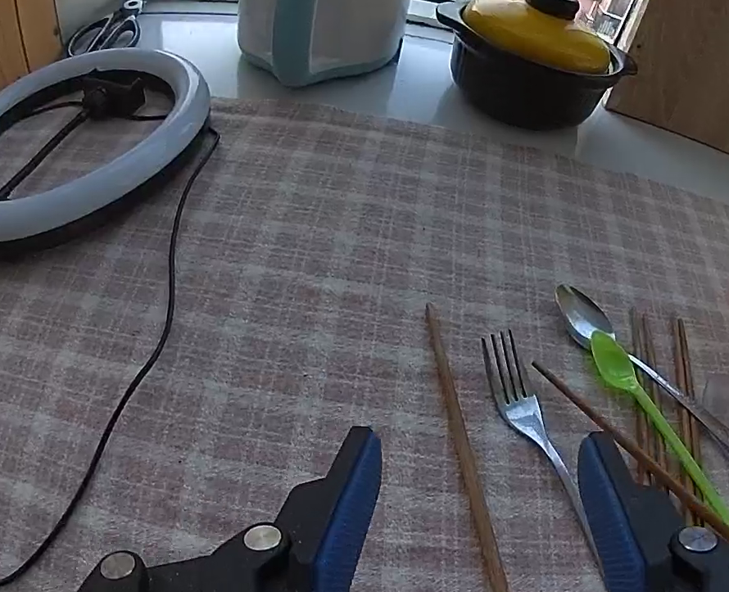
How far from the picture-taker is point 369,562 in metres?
0.204

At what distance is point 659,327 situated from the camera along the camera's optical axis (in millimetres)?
301

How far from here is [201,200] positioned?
33.1 centimetres

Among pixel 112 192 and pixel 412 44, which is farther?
pixel 412 44

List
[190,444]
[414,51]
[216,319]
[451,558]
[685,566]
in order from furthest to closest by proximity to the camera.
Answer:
[414,51] → [216,319] → [190,444] → [451,558] → [685,566]

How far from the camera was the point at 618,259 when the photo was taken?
33.7cm

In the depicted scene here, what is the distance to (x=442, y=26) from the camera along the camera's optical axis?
1.794 ft

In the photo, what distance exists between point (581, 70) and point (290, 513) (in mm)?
424

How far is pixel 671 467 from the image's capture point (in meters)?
0.236

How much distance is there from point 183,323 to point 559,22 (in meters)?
0.383

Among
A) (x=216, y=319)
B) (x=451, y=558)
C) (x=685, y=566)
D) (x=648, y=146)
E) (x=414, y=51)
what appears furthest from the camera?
(x=414, y=51)

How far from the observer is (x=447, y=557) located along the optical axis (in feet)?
0.679

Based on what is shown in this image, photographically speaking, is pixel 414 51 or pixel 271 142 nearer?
pixel 271 142

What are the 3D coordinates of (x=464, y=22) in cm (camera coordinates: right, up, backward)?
(7.6, 24.3, -39.4)

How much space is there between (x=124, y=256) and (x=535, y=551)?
0.289m

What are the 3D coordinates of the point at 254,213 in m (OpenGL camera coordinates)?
(-0.074, 0.054, -0.327)

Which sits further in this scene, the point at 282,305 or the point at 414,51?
the point at 414,51

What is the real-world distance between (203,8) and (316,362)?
509 millimetres

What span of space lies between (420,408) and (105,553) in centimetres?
17.8

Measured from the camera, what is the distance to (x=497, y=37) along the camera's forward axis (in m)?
0.378

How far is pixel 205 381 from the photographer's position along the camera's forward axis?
25.2 cm

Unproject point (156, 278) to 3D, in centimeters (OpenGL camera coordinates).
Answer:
(-12.7, 1.1, -28.8)

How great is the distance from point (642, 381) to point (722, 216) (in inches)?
9.83
